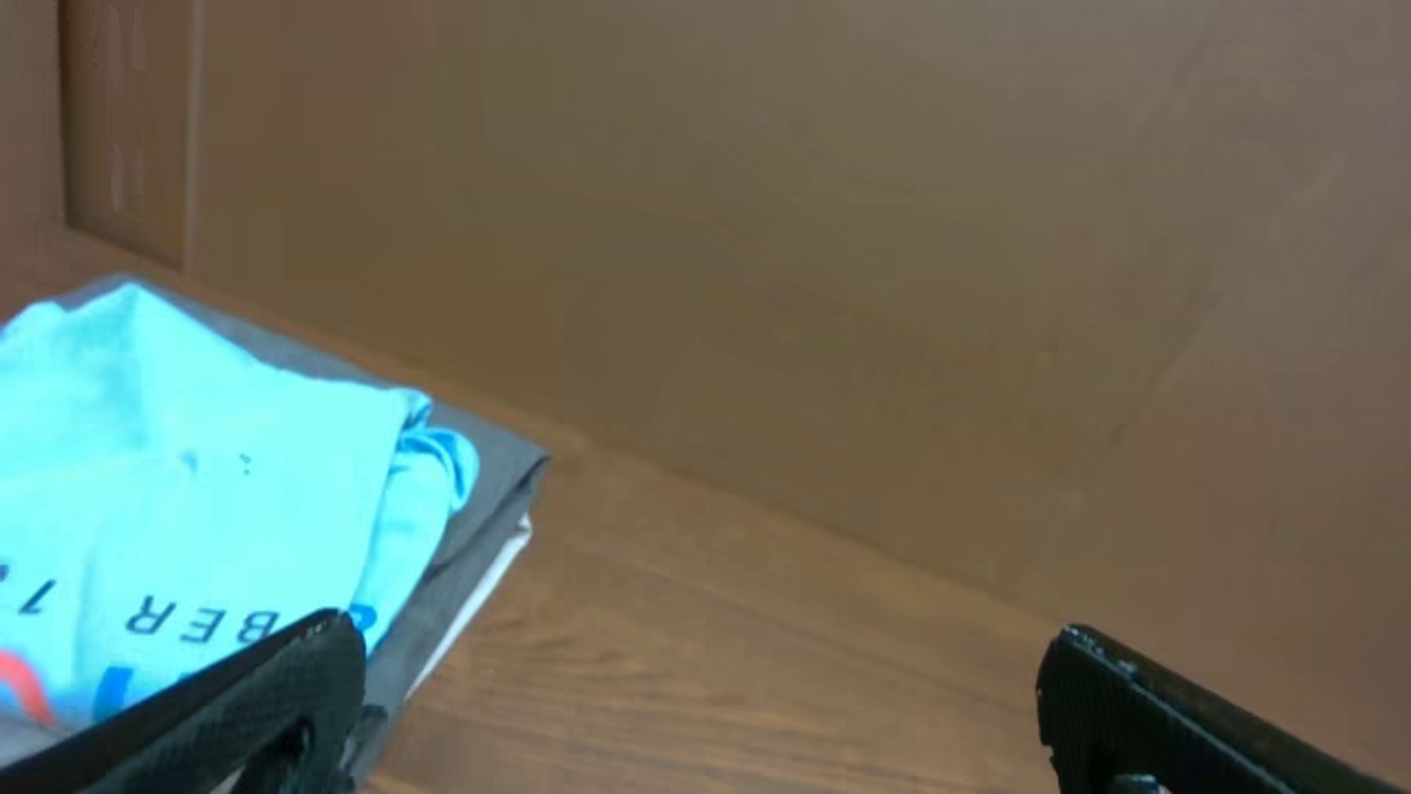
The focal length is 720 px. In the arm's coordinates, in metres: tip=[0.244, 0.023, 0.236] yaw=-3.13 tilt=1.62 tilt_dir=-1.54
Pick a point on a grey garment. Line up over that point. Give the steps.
Grey garment: pixel (481, 526)
Where the gripper would land: below the image
Offset right in the image ≈ -0.054 m
Offset up in the image ≈ 0.250 m
Image right, in the arm's axes = (cos(yaw), sin(yaw)) = (cos(-3.13), sin(-3.13)) = (-1.000, -0.012)
Image up, in the arm's axes = (-sin(yaw), cos(yaw)) = (0.012, -1.000)
Move = offset right · image right + offset up · image up = -0.054 · (-1.000, -0.012) + 0.250 · (0.012, -1.000) = (0.057, -0.249) m
Goal = tip + move = (0.244, 0.023) + (0.057, -0.249) = (0.301, -0.226) m
Length of the move = √(0.057² + (-0.249)²) = 0.255 m
Lined up before the move (within 0.02 m)? 0.255 ≥ 0.02, so no
